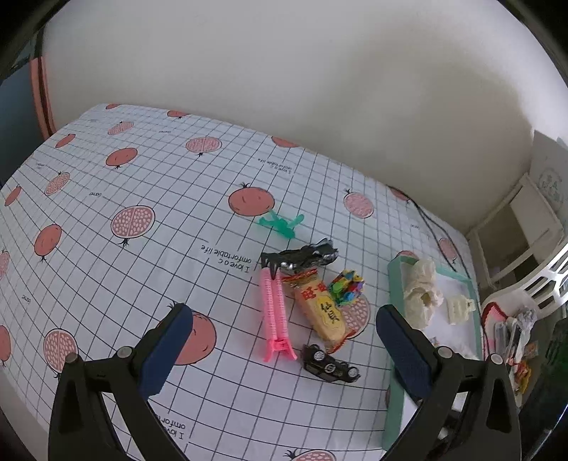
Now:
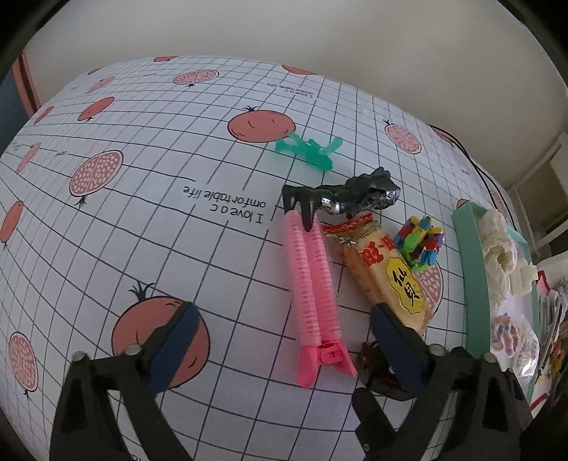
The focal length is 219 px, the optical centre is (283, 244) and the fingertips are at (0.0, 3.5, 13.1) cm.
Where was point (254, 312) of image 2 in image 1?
[241, 322]
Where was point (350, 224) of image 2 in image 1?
[300, 275]
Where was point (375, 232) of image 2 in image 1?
[313, 281]
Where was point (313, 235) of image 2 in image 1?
[276, 282]
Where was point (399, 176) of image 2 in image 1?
[346, 238]
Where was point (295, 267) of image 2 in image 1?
[265, 299]
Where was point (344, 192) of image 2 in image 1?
[296, 256]
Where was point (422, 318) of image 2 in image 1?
[341, 332]
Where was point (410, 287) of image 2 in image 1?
[333, 313]
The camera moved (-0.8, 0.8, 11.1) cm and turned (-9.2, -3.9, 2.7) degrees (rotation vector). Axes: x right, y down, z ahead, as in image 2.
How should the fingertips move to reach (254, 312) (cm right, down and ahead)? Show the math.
Same point in image 1: (241, 322)
Lens distortion: too large to triangulate
Estimated depth ≈ 12.8 cm
Right of the camera ≈ -1.8 cm
Down from the camera ≈ 4.1 cm
From the fingertips = (right, down, depth) - fingertips = (-1.8, 4.1, 12.8) - (0.0, 3.5, 13.1) = (-1.8, 0.6, -0.3) cm
If I closed now, would that point be between the fingertips? yes
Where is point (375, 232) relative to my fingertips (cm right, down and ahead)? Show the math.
Same point in image 1: (313, 281)
Lens distortion: too large to triangulate
Estimated depth ≈ 13.5 cm
Right of the camera ≈ 6.0 cm
Down from the camera ≈ -0.8 cm
From the fingertips = (right, down, depth) - fingertips = (6.0, -0.8, 13.5) - (0.0, 3.5, 13.1) = (6.0, -4.3, 0.4) cm
If I closed now, would that point be between the fingertips? no
